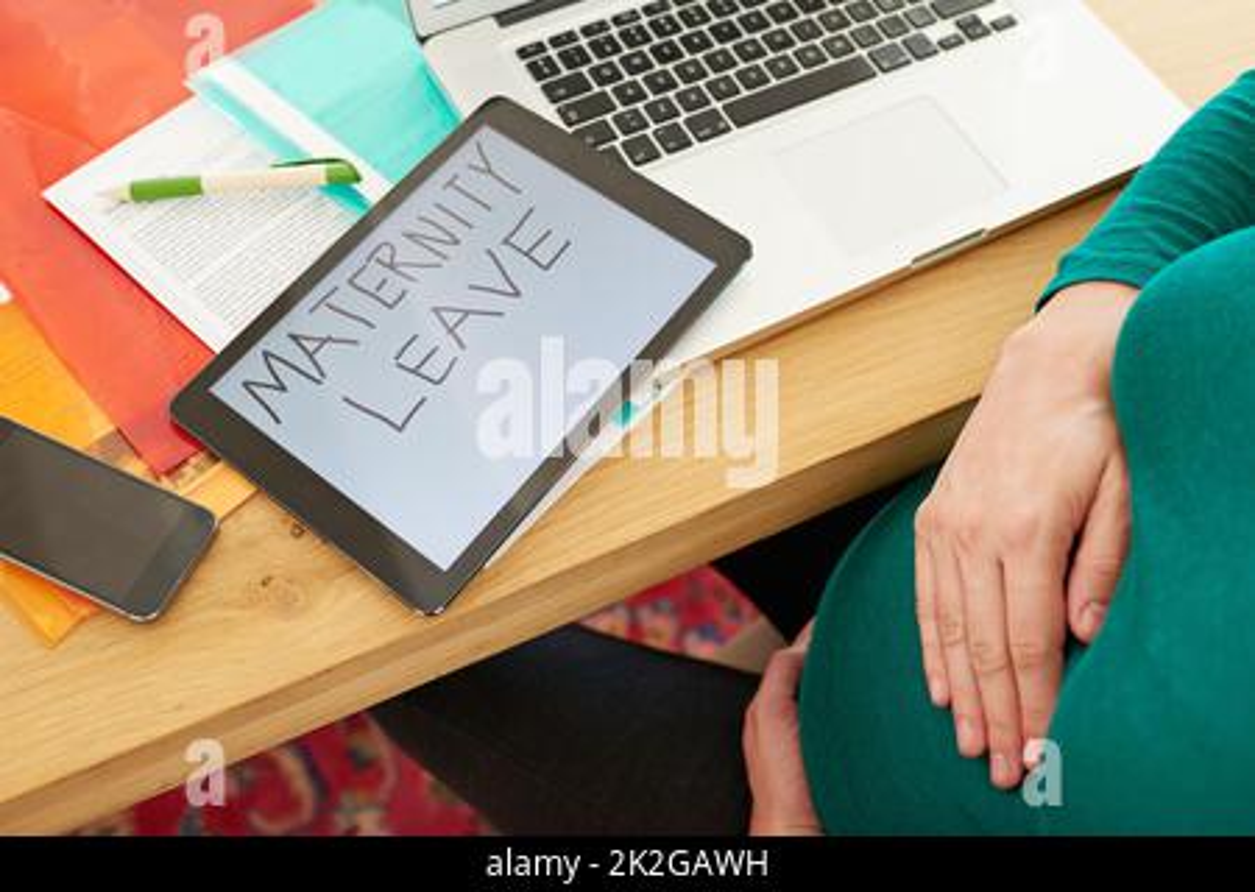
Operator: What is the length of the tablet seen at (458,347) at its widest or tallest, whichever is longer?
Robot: 0.225 meters
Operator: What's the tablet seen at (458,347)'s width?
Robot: 0.147 meters
